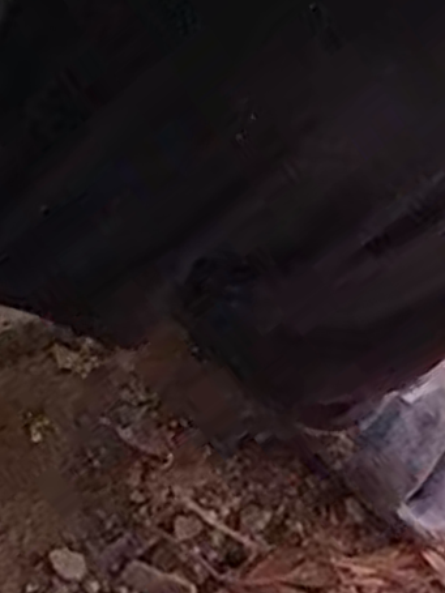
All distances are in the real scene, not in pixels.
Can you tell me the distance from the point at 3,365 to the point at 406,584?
355 millimetres

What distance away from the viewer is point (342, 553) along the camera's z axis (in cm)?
69.0

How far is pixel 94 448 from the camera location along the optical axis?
746mm

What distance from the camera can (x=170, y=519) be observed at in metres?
0.72

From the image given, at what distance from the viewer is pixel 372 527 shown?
694 millimetres

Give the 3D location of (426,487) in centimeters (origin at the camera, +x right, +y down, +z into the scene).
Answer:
(14.6, 13.9, 68.7)

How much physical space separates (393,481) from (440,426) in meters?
0.05

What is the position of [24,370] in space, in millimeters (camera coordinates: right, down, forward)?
(-160, 60, 763)

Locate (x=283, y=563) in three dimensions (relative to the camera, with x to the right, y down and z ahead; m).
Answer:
(0.045, 0.196, 0.689)

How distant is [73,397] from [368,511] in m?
0.24

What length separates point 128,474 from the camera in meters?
0.73

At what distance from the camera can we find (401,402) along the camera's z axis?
677 mm

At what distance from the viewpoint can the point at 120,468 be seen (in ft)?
2.42

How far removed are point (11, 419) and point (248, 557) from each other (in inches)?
8.68

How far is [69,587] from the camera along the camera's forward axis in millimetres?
723

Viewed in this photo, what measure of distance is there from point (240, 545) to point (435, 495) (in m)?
0.15

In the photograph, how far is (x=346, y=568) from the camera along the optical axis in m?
0.69

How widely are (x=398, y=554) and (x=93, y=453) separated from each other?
0.24 meters
